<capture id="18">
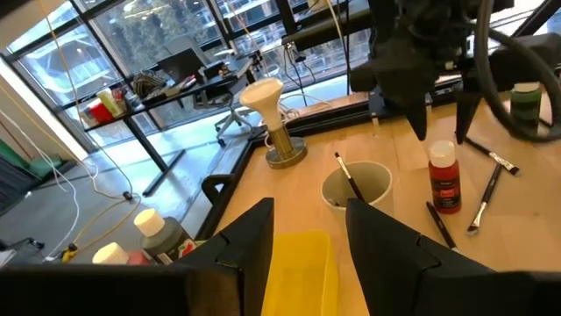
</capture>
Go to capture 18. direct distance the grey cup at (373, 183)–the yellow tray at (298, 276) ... 0.161 m
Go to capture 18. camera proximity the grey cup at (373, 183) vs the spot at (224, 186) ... the grey cup at (373, 183)
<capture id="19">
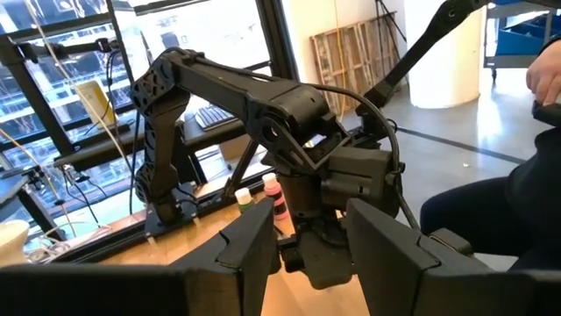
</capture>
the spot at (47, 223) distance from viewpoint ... 1.828 m
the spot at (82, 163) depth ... 0.996 m
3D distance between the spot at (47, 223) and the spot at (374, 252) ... 2.373 m
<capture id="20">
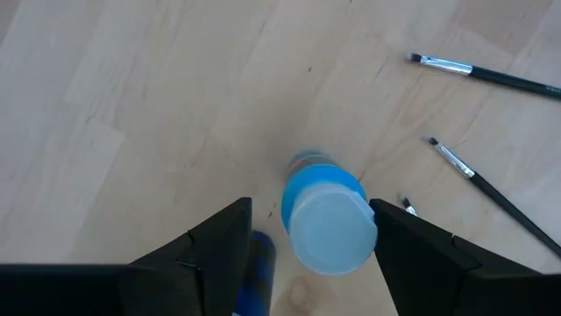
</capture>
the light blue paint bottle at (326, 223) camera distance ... 0.086 m
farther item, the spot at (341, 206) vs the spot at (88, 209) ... the spot at (88, 209)
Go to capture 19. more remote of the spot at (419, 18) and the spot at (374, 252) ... the spot at (419, 18)
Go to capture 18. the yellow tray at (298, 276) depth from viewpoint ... 0.381 m
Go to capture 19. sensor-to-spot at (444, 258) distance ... 0.062 m
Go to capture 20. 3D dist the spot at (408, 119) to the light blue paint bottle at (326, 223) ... 0.122 m
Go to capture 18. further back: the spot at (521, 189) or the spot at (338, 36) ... the spot at (338, 36)
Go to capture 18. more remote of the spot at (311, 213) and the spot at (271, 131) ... the spot at (271, 131)
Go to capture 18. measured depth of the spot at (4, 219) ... 3.657 m
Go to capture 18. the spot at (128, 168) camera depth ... 3.494 m
